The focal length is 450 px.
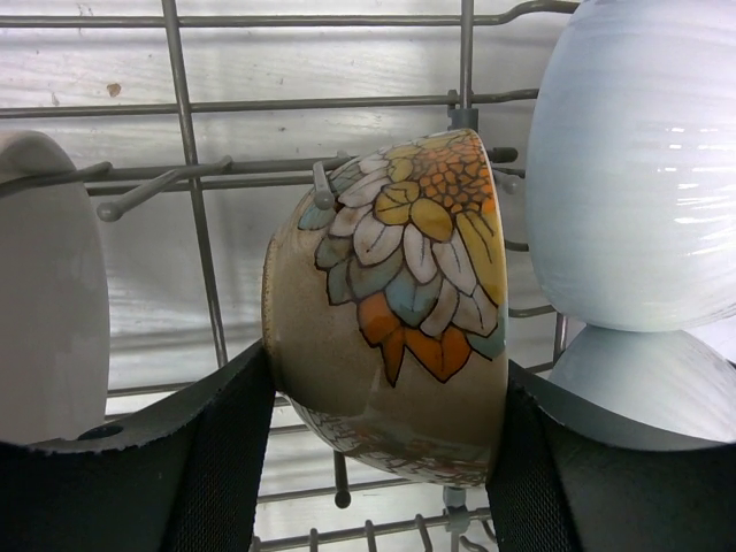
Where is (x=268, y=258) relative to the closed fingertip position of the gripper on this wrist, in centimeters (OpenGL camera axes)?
(-3.0, 2.5, 1.8)

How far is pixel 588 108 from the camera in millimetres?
113

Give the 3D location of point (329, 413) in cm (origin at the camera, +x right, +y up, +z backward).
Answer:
(-1.2, -3.3, -11.5)

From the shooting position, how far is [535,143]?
129 millimetres

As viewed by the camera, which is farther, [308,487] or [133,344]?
[308,487]

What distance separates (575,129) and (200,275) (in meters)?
0.17

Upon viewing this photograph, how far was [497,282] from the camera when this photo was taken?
0.10 metres

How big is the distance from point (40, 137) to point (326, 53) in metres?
0.11

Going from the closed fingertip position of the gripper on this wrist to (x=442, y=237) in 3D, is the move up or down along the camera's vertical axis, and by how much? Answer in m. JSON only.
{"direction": "up", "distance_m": 0.028}

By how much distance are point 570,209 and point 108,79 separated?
0.18 meters

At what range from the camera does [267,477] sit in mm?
256

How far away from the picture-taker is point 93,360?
0.18m

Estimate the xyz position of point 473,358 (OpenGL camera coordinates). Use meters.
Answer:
(0.021, -0.017, -0.101)

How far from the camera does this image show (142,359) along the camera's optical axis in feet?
0.72

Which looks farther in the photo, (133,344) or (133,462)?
(133,344)

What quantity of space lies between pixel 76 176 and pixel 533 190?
0.15 m

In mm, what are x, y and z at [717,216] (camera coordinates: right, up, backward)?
(88, 17, -116)

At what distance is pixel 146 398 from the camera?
22.6cm

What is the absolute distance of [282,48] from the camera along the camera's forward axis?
0.19m

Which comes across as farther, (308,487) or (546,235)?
(308,487)

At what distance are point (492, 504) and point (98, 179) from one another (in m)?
0.18

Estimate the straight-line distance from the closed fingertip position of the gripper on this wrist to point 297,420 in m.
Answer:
0.12

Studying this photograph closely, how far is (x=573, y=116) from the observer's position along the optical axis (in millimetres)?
116

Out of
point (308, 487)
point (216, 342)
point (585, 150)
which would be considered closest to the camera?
point (585, 150)

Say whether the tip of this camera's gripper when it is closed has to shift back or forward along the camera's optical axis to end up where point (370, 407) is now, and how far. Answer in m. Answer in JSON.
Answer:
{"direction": "back", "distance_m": 0.041}

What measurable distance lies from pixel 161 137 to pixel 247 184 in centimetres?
4.1

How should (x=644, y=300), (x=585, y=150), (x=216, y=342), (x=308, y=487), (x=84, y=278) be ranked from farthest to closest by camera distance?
(x=308, y=487) > (x=216, y=342) > (x=84, y=278) > (x=644, y=300) > (x=585, y=150)
